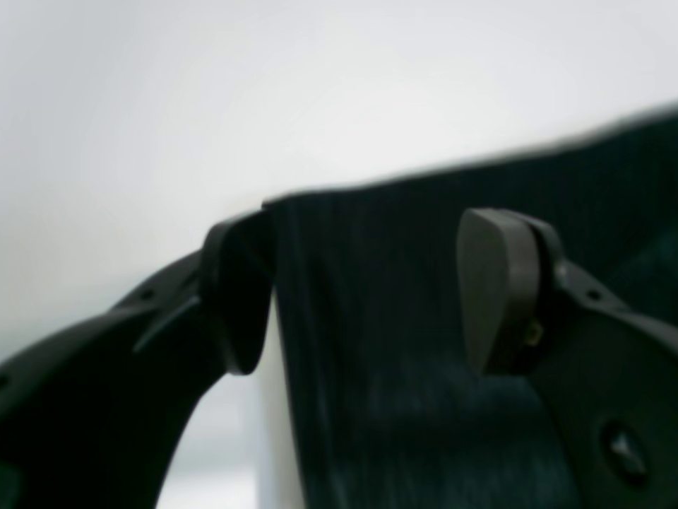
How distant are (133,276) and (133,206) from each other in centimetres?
3.9

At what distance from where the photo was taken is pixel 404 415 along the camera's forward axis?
163 millimetres

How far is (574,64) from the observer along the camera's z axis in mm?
176

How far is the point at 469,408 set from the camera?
0.158 metres

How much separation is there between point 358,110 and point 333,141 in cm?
2.0

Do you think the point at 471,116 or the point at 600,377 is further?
the point at 471,116

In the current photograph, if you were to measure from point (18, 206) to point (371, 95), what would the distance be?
0.695 feet

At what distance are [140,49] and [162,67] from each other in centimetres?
2.1

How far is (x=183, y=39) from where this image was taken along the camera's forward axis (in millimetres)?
233

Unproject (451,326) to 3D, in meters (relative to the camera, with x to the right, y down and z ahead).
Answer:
(0.050, 0.032, 0.167)

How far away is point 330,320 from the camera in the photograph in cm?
17.9

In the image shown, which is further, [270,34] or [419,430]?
[270,34]

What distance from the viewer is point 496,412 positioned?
0.510 ft

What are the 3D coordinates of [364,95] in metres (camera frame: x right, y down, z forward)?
(0.014, -0.082, 0.199)

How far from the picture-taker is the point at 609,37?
6.86 inches

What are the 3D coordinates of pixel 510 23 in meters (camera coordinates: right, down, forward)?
(0.087, -0.117, 0.187)

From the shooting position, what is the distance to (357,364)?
0.172m

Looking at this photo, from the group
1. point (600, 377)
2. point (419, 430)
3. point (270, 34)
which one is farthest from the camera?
point (270, 34)

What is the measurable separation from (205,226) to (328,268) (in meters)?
0.070

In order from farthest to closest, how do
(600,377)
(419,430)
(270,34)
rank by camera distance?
(270,34) > (419,430) > (600,377)

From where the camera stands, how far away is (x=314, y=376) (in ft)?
0.574

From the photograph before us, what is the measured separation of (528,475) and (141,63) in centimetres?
29.3
